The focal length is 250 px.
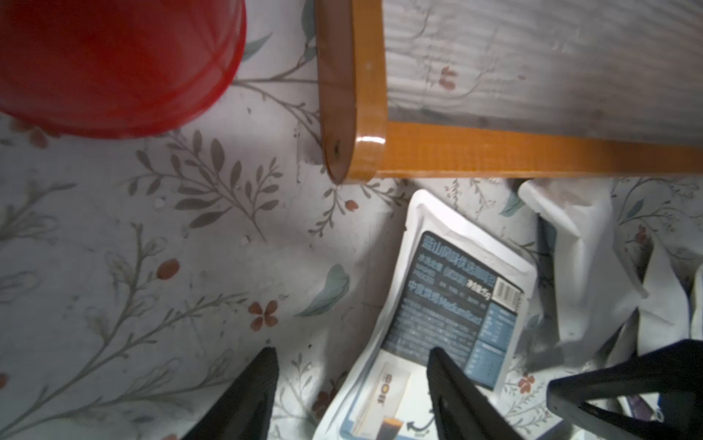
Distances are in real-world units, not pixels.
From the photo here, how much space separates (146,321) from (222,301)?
0.082ft

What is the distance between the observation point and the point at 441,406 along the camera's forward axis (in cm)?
8.3

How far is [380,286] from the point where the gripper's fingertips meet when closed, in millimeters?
37

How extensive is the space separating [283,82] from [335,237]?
6.6 cm

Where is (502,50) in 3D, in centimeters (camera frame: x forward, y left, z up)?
(14.4, -8.9, 9.3)

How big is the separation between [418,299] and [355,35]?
10.2 cm

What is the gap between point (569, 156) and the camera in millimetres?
133

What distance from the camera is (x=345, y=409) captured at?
10.8 cm

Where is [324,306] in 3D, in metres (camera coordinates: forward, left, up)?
(0.112, 0.012, -0.037)

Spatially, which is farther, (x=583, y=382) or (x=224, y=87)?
(x=583, y=382)

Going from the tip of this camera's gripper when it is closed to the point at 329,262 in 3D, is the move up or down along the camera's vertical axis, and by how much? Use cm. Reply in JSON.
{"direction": "up", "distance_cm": 3.2}

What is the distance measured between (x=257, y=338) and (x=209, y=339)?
0.018m

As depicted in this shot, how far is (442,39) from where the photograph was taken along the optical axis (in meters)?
0.129

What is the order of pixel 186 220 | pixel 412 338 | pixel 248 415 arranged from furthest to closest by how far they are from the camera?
pixel 412 338
pixel 186 220
pixel 248 415

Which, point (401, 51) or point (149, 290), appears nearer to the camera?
point (149, 290)

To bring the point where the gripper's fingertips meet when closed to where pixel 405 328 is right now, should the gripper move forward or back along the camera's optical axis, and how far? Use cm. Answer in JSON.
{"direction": "forward", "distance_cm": 1.9}

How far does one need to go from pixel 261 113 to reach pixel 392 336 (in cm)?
10.6

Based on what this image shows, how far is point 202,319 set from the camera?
0.095 metres

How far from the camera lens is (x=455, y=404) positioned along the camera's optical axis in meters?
0.071

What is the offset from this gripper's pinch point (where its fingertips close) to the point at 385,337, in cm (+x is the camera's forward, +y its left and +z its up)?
(1.6, -1.5, 0.1)

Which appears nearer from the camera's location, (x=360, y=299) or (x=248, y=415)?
(x=248, y=415)

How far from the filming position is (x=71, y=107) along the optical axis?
0.205 ft

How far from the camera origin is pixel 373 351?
0.110m

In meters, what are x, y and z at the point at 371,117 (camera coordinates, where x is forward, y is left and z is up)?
(0.075, -0.006, 0.029)

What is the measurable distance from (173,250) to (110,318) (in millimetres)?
28

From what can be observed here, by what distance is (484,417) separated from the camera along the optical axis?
6.2cm

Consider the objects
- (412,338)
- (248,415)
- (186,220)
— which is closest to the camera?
(248,415)
